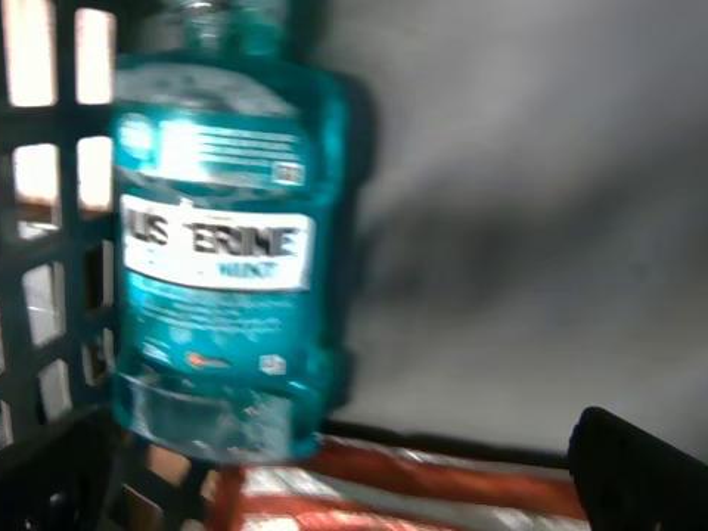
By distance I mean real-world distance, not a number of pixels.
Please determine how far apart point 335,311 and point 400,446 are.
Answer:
Approximately 66 mm.
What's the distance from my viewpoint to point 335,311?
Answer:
Approximately 181 mm.
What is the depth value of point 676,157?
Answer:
Approximately 153 mm.
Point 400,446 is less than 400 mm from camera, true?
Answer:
Yes.
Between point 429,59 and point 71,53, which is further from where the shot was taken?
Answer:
Point 429,59.
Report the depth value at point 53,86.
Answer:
Approximately 121 mm.
